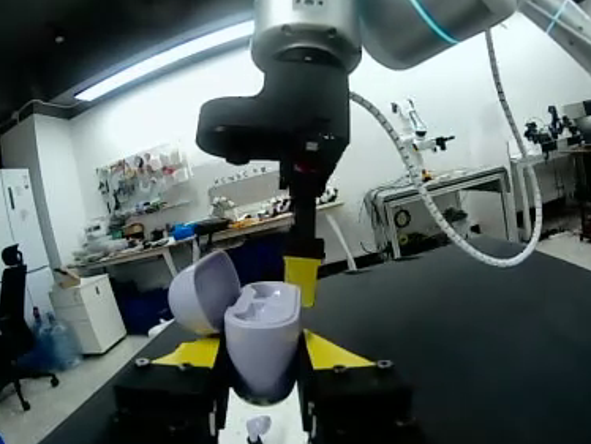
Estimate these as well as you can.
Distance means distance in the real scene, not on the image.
The estimated distance from the spot at pixel x=492, y=210 to the spot at pixel x=288, y=65 is 3.20 m.
Relative to the camera, the spot at pixel x=492, y=210 sits at a depth of 2.80 m.
Straight-line distance, the spot at pixel x=342, y=180 to the spot at pixel x=54, y=307: 2.77 m.
The spot at pixel x=459, y=166 and the spot at pixel x=399, y=78 sit about 1.02 m from each other.
The distance from the camera to the spot at pixel x=342, y=180 comes out to 3.03 m.
In the comparison between the spot at pixel x=177, y=233 and the spot at pixel x=288, y=65, the closer to the camera is the spot at pixel x=288, y=65.
